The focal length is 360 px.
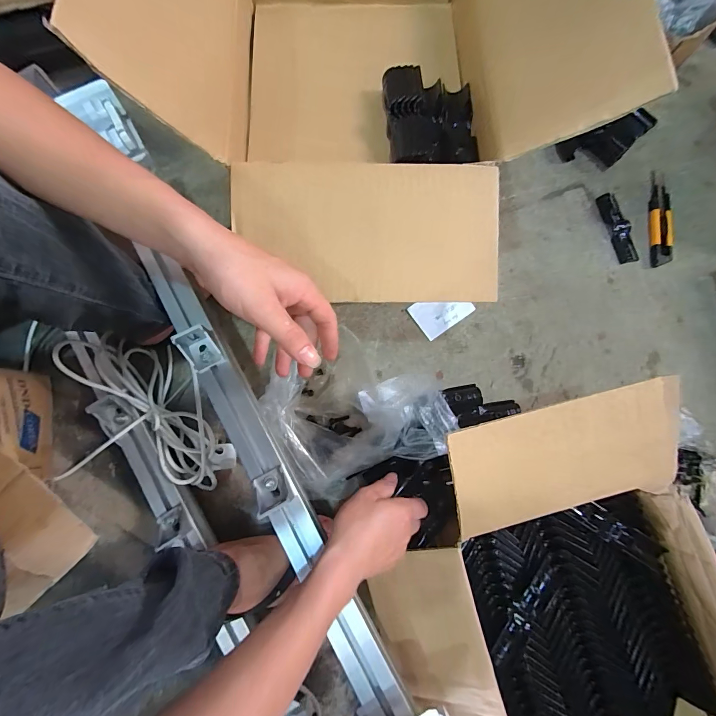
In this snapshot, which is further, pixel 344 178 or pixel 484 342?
pixel 484 342

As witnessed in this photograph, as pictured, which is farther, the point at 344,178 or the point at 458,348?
the point at 458,348

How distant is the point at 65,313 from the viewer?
33.4 centimetres

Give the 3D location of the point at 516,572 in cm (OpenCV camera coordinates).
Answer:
(20.1, 27.2, 45.7)

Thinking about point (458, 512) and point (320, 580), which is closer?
point (320, 580)

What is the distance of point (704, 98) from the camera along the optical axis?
70.7 cm

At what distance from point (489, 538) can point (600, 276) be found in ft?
1.569

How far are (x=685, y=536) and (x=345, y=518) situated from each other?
42.2cm

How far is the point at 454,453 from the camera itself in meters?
0.372

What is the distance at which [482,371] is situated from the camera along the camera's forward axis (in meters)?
0.590

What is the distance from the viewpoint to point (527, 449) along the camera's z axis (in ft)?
1.277

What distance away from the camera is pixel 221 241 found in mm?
261

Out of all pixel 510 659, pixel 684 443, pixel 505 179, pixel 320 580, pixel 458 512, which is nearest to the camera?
pixel 320 580

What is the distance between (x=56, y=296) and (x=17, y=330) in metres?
0.399

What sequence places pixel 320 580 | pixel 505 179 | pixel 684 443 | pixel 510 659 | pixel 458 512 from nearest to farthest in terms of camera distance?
pixel 320 580 < pixel 458 512 < pixel 510 659 < pixel 684 443 < pixel 505 179

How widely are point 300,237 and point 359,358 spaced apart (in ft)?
0.806

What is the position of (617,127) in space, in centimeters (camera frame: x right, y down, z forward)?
(44.4, -39.5, 61.8)

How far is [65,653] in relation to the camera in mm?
209

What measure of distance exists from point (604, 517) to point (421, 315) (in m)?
0.377

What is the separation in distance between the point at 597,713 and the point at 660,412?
365 mm

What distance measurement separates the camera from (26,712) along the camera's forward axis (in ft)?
0.576

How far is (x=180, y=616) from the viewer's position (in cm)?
28.5

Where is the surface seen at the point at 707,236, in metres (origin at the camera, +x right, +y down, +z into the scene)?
(0.615, -0.214, 0.634)
